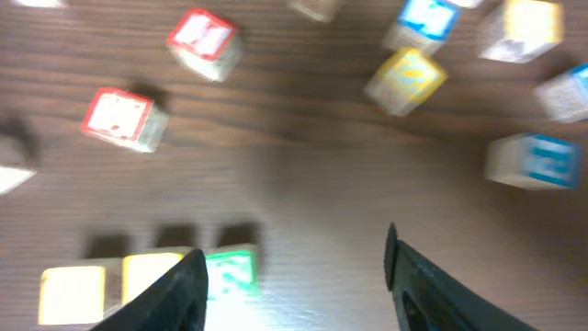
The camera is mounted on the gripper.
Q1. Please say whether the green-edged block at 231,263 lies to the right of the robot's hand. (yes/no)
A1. No.

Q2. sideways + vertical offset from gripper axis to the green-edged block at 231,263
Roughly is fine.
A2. Shift 3 centimetres to the left and 5 centimetres down.

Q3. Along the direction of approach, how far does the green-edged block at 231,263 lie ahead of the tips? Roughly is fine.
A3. Roughly 6 centimetres ahead of the tips.

